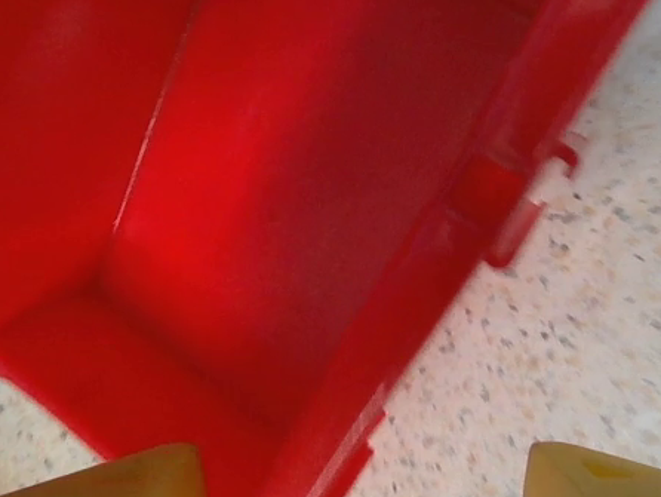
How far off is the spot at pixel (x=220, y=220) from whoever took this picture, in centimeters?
18 cm.
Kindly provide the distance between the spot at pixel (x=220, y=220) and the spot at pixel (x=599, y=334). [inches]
4 in.
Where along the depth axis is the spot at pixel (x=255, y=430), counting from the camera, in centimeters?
19 cm.
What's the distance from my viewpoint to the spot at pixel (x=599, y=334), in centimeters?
14 cm.
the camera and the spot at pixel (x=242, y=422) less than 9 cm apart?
No.
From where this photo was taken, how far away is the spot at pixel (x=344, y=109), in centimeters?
16 cm.
